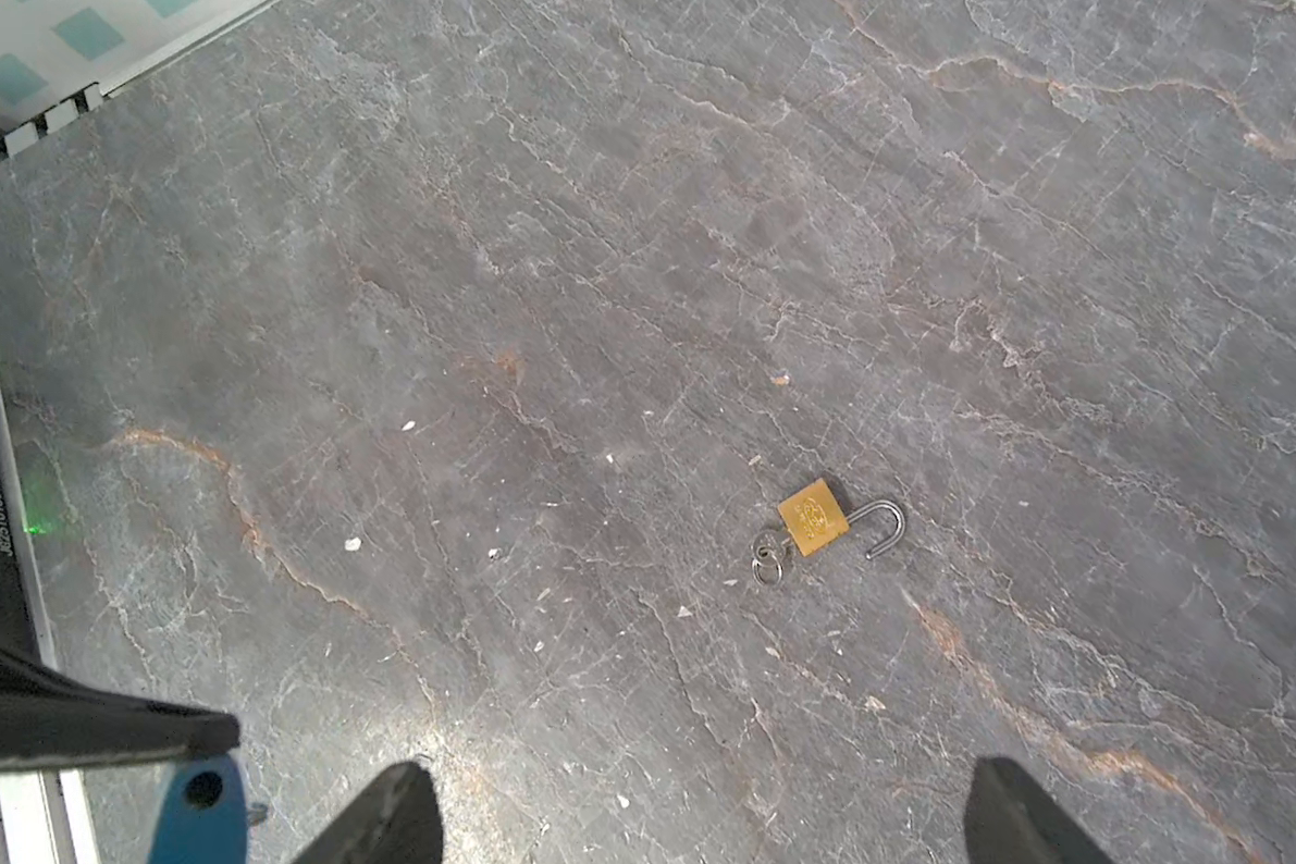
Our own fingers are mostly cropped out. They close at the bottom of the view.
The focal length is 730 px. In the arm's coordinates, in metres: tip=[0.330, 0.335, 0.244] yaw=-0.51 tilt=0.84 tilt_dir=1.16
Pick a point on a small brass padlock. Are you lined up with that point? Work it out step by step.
Small brass padlock: pixel (816, 523)
Spot straight below the gripper: (749, 733)
Offset right in the image ≈ 0.032 m
Offset up in the image ≈ 0.080 m
Image right, in the arm's axes = (cos(yaw), sin(yaw)) = (cos(-0.51), sin(-0.51)) = (0.873, -0.488)
Image up, in the arm's axes = (-sin(yaw), cos(yaw)) = (0.488, 0.873)
Move = offset right × image right + offset up × image up = 0.032 × (0.873, -0.488) + 0.080 × (0.488, 0.873) = (0.067, 0.054) m
New position = tip + move = (0.330, 0.335) + (0.067, 0.054) = (0.397, 0.389) m
Length of the move = √(0.067² + 0.054²) = 0.086 m
Lined up (within 0.02 m)? 0.086 ≥ 0.02, so no
